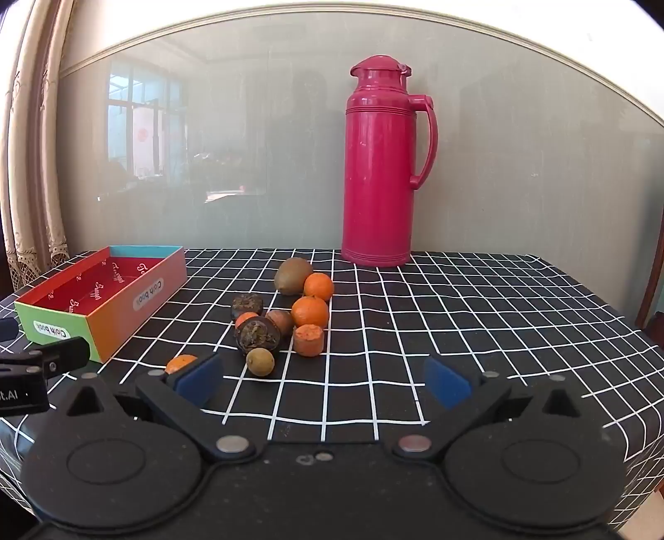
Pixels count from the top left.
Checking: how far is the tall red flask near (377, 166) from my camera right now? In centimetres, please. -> around 48.7 centimetres
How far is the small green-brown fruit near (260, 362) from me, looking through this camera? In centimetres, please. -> around 25.8 centimetres
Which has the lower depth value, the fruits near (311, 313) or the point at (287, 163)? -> the fruits near (311, 313)
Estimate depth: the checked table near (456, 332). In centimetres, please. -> around 33.9 centimetres
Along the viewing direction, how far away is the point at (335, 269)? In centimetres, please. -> around 52.2 centimetres
